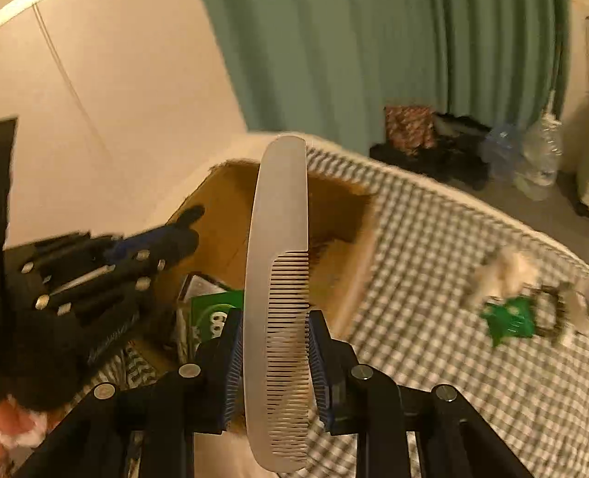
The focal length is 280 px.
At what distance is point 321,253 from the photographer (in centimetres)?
38.3

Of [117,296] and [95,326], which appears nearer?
[95,326]

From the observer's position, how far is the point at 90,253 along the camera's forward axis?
14.9cm

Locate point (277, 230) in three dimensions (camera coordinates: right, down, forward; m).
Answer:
(-0.007, -0.004, 0.118)

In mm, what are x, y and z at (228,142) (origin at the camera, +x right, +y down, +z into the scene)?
(-157, -234, 645)

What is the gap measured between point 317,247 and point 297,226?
0.926 feet

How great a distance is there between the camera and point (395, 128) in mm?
1383

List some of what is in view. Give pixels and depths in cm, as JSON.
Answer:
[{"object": "checked cloth", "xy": [437, 349], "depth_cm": 29.7}]

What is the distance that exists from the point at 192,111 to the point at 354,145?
75.2 cm

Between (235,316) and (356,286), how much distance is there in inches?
8.22

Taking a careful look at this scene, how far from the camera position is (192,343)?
0.927 ft

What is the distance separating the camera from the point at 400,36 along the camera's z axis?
1.102 metres

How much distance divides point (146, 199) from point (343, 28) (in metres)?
0.854

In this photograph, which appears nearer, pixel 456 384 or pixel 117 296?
pixel 117 296

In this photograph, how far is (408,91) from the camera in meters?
1.377

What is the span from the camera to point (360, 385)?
0.233 ft

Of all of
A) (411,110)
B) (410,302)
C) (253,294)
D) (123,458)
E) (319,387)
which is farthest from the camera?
(411,110)

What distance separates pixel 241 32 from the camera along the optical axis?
1.986ft
